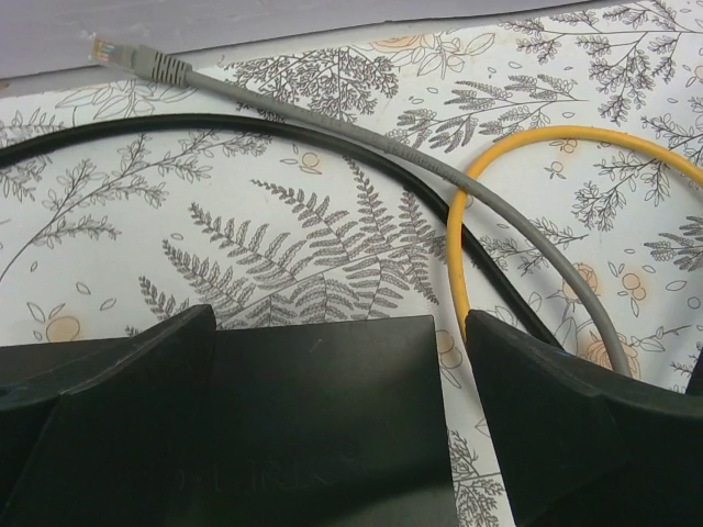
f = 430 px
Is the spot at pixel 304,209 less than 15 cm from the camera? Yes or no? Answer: No.
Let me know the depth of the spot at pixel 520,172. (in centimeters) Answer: Approx. 20.6 cm.
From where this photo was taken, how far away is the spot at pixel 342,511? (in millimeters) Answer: Approx. 145 mm.
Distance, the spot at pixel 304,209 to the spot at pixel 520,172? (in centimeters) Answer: Approx. 10.5 cm.
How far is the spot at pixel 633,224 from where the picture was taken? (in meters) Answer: Approx. 0.207 m.
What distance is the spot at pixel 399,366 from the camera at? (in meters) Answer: Approx. 0.164 m.
